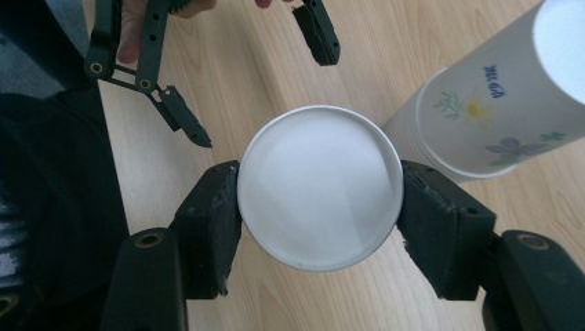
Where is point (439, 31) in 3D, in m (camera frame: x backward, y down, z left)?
(-0.302, -0.136, -0.149)

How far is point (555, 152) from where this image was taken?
10.92 inches

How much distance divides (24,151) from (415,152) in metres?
0.378

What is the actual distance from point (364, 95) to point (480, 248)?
0.782ft

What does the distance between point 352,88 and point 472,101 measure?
0.162 meters

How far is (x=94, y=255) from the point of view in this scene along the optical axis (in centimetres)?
30.1

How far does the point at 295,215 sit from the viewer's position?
0.303 ft

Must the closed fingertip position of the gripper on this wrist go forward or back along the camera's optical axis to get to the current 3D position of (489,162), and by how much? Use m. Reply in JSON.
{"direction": "forward", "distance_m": 0.044}

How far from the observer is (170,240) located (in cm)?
6.5

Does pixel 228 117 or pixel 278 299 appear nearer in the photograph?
pixel 278 299

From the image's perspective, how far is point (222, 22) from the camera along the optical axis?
306 mm

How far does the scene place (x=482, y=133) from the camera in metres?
0.140

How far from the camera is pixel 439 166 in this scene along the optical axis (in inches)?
7.09

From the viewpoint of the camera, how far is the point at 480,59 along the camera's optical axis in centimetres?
13.4

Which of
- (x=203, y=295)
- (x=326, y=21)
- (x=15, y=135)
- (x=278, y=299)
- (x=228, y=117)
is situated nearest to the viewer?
(x=203, y=295)

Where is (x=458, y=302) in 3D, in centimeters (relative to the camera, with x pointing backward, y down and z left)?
(-25.4, 11.8, -14.2)

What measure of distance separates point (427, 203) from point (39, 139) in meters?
0.389

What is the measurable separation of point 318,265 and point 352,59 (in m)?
0.252

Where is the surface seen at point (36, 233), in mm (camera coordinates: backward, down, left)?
(-292, 68, 251)

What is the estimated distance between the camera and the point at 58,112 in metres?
0.349

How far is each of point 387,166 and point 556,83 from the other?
0.225 feet

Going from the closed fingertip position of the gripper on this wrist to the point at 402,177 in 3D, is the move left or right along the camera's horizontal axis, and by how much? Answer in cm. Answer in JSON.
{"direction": "right", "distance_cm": 2.5}

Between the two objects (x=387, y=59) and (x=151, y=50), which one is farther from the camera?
(x=387, y=59)

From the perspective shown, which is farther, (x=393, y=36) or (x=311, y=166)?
(x=393, y=36)

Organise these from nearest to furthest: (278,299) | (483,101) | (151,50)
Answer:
1. (483,101)
2. (151,50)
3. (278,299)

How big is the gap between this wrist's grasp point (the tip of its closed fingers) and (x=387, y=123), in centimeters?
16.7

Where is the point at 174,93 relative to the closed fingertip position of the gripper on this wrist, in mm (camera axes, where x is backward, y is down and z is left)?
(-50, -46, 73)
